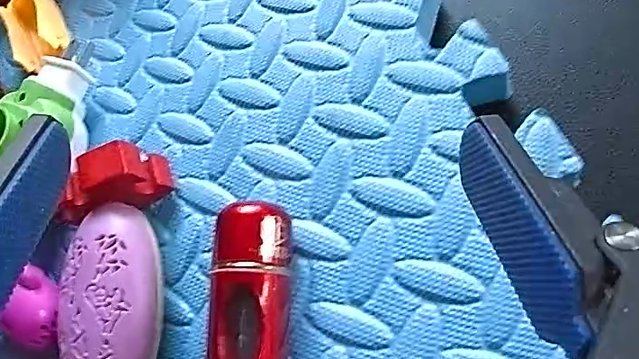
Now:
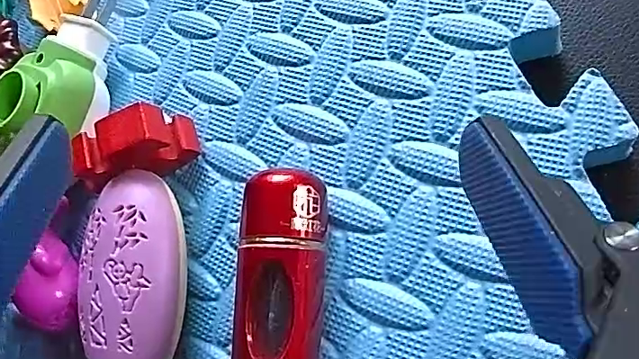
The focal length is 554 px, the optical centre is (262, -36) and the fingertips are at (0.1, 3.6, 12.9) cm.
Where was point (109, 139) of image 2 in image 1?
[89, 173]
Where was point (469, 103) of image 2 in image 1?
[423, 142]
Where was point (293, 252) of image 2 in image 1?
[261, 276]
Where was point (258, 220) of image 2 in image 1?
[230, 248]
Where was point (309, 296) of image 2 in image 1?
[277, 317]
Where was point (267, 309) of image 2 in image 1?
[238, 330]
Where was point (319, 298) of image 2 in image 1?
[286, 320]
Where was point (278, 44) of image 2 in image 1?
[247, 89]
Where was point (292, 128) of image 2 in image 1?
[259, 166]
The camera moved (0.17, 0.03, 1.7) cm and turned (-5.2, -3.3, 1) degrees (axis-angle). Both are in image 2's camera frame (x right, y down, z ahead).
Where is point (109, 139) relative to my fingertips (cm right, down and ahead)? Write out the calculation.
Same point in image 1: (89, 173)
Lens distortion: too large to triangulate
Depth by eye ≈ 18.2 cm
Right of the camera ≈ -5.4 cm
Down from the camera ≈ 6.1 cm
Offset = (right, down, depth) − fingertips = (-5.4, 6.1, 18.2) − (0.1, 3.6, 12.9) = (-5.5, 2.5, 5.3) cm
Between the fingers? no
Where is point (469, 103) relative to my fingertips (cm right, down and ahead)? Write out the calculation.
Same point in image 1: (423, 142)
Lens distortion: too large to triangulate
Depth by eye ≈ 16.4 cm
Right of the camera ≈ 6.6 cm
Down from the camera ≈ 4.4 cm
Offset = (right, down, depth) − fingertips = (6.6, 4.4, 16.4) − (0.1, 3.6, 12.9) = (6.5, 0.8, 3.5) cm
Between the fingers? no
